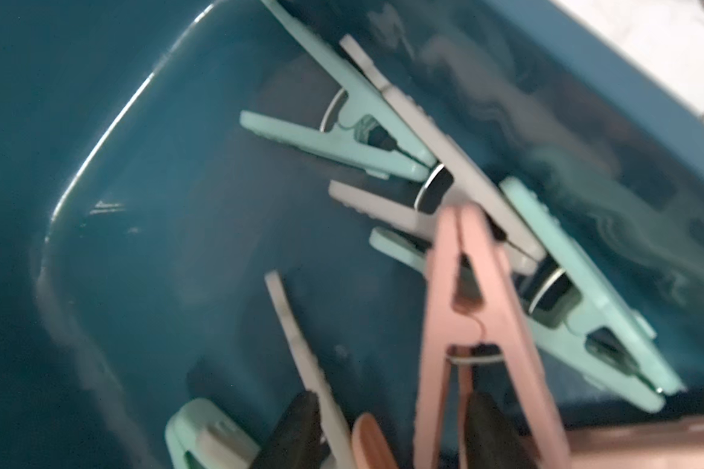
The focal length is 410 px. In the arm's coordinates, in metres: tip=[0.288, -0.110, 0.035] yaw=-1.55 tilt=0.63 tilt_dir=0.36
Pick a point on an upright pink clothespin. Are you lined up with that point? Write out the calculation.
Upright pink clothespin: pixel (471, 308)
Where the gripper would land if it went straight down: (412, 387)
Gap right in the image: about 0.019 m
Gap up in the image: about 0.026 m
Image right, in the arm's axes = (cos(yaw), sin(yaw)) = (cos(-1.55), sin(-1.55)) = (0.021, -1.000)
Image up, in the arm's axes = (-sin(yaw), cos(yaw)) = (1.000, 0.021)
Move = gap right * image right + gap up * image up = 0.019 * (0.021, -1.000) + 0.026 * (1.000, 0.021) = (0.026, -0.018) m
New position = tip + move = (0.288, -0.110) + (0.026, -0.018) = (0.314, -0.128) m
Distance to move = sqrt(0.026^2 + (-0.018)^2) = 0.032 m
Lined up (within 0.02 m)? 0.032 >= 0.02, so no
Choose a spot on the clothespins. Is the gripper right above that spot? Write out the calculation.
Clothespins: pixel (589, 322)
Where the gripper would land if it went straight down: (412, 387)
Gap right in the image: about 0.045 m
Gap up in the image: about 0.021 m
Image right, in the arm's axes = (cos(yaw), sin(yaw)) = (cos(-1.55), sin(-1.55)) = (0.021, -1.000)
Image up, in the arm's axes = (-sin(yaw), cos(yaw)) = (1.000, 0.021)
Move = gap right * image right + gap up * image up = 0.045 * (0.021, -1.000) + 0.021 * (1.000, 0.021) = (0.022, -0.045) m
New position = tip + move = (0.288, -0.110) + (0.022, -0.045) = (0.310, -0.155) m
Distance to move = sqrt(0.022^2 + (-0.045)^2) = 0.050 m
Lined up (within 0.02 m)? 0.050 >= 0.02, so no
